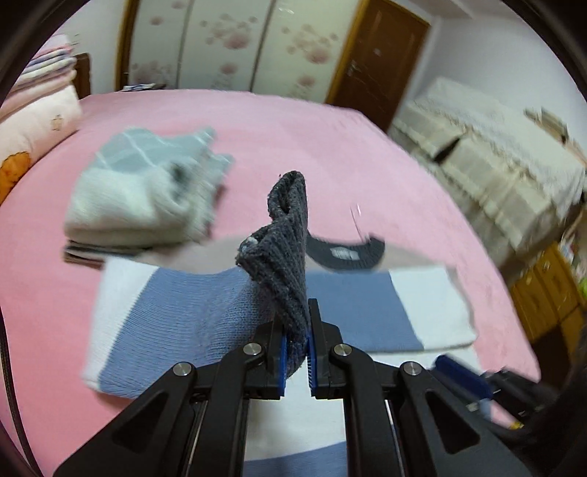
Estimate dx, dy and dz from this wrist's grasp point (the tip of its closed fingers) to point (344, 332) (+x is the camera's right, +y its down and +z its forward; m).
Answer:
(0.063, 0.066, 0.122)

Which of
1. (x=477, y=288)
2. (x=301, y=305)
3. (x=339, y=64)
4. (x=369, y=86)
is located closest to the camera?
(x=301, y=305)

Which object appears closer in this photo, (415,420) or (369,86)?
(415,420)

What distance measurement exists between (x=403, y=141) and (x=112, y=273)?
1.93 meters

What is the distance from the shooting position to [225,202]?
1.249 feet

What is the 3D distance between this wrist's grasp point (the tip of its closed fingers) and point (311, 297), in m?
0.15

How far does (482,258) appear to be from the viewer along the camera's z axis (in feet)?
1.56

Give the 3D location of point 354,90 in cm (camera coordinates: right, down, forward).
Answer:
(76.3, -192.5, 217.7)

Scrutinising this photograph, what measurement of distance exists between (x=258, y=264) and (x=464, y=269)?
53.2 centimetres

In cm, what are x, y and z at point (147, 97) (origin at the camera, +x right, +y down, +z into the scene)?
(-82.9, -87.0, 87.2)

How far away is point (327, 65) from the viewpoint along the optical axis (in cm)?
150.4

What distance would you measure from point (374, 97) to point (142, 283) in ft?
10.01

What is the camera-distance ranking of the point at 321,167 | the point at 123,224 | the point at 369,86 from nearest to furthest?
the point at 123,224 < the point at 321,167 < the point at 369,86

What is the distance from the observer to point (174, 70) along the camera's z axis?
135.0cm

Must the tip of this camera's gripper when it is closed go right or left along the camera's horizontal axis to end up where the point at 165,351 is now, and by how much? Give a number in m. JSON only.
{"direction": "left", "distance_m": 0.123}

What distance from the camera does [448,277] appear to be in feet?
1.18

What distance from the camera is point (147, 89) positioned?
3.795 feet

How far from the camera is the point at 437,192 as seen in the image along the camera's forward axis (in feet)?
2.11

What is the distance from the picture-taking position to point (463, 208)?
3.211 ft

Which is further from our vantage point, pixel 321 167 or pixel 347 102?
pixel 347 102

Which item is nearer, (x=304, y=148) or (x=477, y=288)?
(x=477, y=288)

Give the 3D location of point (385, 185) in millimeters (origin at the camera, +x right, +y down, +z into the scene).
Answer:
(256, -173, 569)

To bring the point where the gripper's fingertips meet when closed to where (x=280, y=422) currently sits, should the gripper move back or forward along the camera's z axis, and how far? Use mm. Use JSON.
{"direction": "forward", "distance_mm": 42}

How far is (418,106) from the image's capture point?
4.544ft

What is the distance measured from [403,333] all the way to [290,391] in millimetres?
171

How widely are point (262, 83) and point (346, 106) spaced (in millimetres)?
1226

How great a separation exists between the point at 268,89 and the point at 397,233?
6.252 feet
